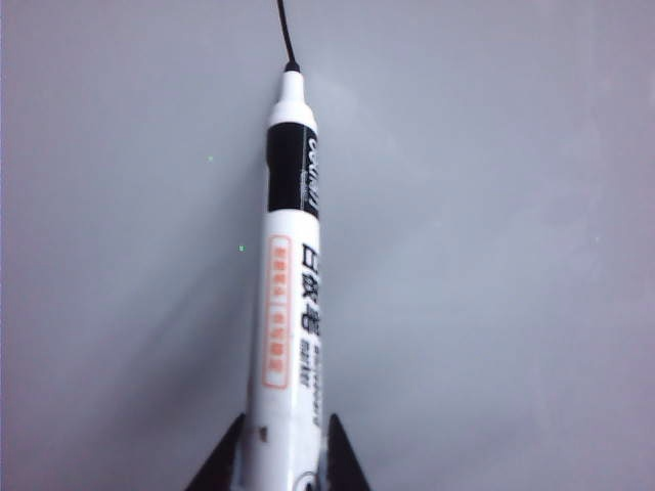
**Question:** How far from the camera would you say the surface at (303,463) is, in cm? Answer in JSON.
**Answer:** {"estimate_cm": 8.0}

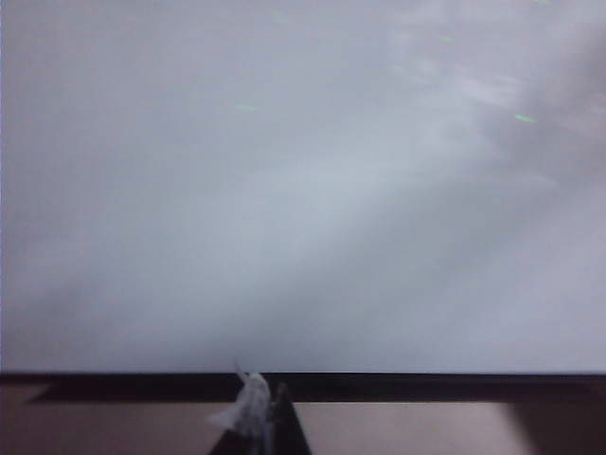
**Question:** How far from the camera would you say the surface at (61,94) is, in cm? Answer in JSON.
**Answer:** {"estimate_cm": 35.2}

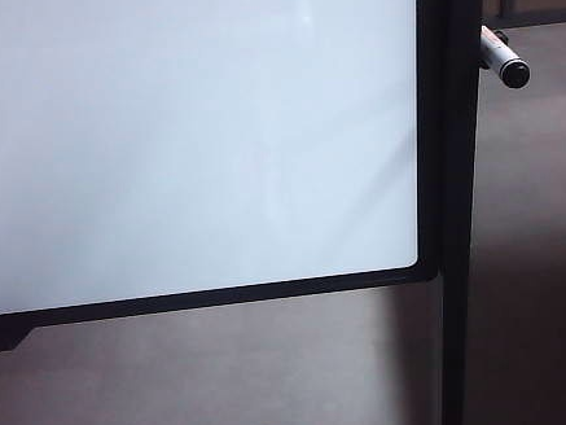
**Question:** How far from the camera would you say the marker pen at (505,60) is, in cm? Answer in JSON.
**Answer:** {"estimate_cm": 34.3}

